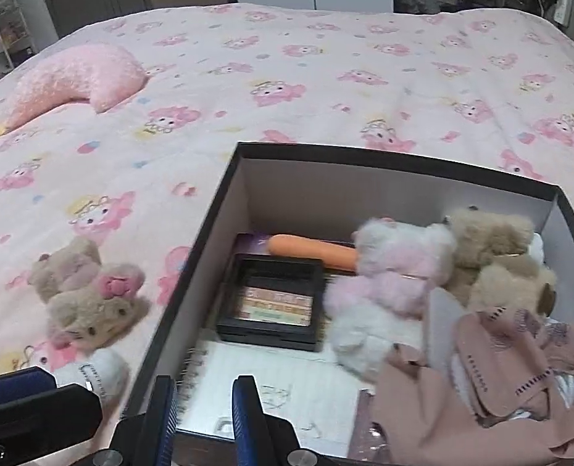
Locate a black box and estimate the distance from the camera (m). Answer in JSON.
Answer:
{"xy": [187, 292], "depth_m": 0.226}

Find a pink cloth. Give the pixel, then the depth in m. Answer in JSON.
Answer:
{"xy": [486, 391], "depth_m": 0.185}

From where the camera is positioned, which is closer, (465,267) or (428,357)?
(428,357)

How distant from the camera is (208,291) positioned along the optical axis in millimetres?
264

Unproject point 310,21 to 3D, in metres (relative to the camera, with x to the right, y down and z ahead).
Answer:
(0.091, -0.564, 0.908)

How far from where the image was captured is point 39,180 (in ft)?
1.493

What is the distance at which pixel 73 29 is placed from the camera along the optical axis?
7.504 ft

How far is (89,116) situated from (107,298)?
0.474 metres

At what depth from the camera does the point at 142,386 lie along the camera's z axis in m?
0.177

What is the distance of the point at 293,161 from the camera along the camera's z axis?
1.058ft

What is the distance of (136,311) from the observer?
30.4cm

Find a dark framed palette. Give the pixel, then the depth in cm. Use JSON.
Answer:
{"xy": [273, 304], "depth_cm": 28.0}

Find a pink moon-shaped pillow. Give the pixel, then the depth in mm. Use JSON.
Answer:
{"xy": [79, 82], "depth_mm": 636}

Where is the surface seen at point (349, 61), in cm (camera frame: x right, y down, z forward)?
(13.8, -34.2, 70.2)

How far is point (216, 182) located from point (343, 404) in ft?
0.942

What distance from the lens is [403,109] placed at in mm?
550

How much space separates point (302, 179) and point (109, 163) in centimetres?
29.4

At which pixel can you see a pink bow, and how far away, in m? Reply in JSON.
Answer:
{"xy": [123, 282], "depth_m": 0.289}

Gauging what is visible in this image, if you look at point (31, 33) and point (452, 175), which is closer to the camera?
point (452, 175)

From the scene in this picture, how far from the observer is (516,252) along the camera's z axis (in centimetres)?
24.2

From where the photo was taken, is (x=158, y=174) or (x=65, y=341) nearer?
(x=65, y=341)

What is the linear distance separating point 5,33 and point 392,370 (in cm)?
275.5
